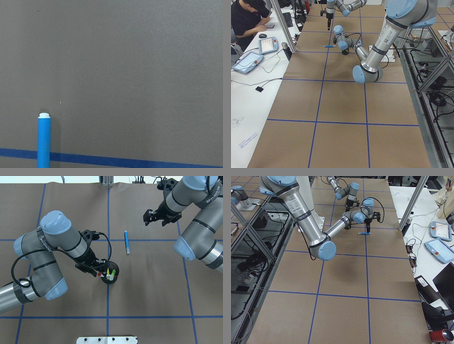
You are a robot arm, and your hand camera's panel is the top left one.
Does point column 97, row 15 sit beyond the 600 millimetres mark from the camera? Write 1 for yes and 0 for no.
0
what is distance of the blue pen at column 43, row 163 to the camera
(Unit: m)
0.309 metres
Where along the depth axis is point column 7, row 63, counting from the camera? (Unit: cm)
34.2 centimetres
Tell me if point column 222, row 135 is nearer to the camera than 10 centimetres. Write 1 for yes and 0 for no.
0
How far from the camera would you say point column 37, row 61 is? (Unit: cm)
33.8 centimetres
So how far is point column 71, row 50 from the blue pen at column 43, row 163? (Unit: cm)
14.2 centimetres
